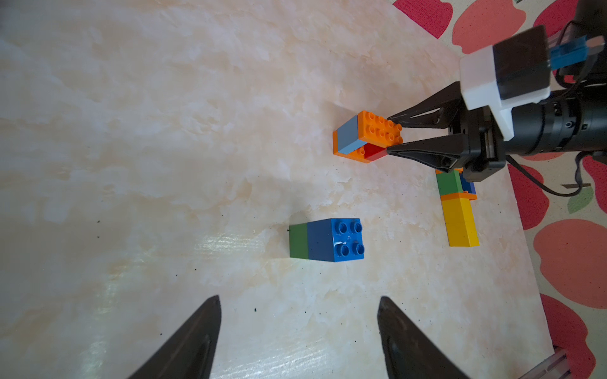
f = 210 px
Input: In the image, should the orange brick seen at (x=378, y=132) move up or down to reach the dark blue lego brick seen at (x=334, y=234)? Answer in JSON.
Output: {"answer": "down"}
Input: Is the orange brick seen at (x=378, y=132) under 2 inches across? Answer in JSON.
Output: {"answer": true}
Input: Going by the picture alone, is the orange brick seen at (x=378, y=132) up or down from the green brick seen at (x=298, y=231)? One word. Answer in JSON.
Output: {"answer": "up"}
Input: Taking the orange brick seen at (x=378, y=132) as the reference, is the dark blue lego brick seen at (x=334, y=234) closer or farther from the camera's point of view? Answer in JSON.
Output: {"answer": "closer"}
